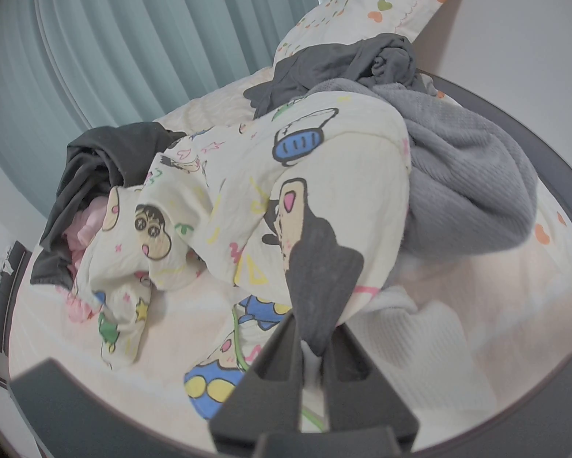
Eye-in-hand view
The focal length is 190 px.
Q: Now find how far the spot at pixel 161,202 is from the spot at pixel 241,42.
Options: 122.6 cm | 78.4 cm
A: 122.6 cm
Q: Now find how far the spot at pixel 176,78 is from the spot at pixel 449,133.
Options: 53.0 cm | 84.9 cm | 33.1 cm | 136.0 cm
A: 136.0 cm
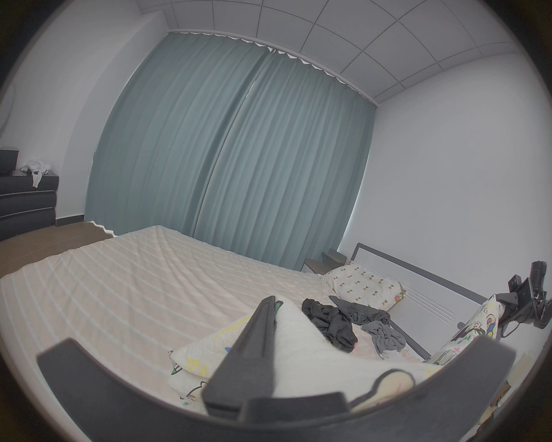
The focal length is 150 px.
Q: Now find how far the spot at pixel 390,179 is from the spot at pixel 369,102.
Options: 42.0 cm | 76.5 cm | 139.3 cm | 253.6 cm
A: 139.3 cm
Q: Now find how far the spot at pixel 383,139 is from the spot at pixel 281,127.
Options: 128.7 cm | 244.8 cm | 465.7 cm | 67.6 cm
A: 128.7 cm
